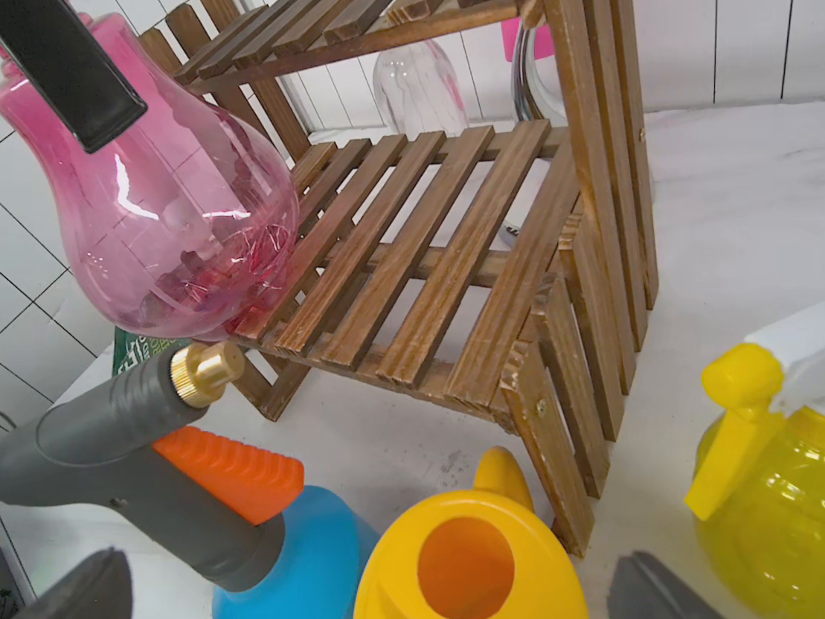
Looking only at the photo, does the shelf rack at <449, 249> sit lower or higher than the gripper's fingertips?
higher
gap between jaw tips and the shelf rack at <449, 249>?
8.8 inches
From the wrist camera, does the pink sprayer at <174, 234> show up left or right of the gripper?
left
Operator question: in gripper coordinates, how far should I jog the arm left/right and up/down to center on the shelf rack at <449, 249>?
right 1.7 inches / down 1.0 inches
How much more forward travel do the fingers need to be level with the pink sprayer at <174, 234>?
7.6 inches
